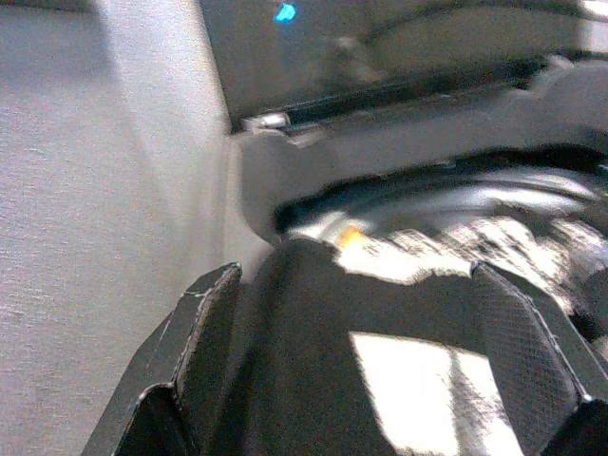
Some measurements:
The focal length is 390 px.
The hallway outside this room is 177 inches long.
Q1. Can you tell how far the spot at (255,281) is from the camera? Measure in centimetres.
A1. 16.9 cm

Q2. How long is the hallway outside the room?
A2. 177 inches

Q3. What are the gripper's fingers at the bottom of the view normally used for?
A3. Grasping and holding things

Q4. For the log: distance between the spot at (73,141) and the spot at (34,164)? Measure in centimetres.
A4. 7.4 cm

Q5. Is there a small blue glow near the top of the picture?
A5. Yes, there is

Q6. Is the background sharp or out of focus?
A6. Out of focus

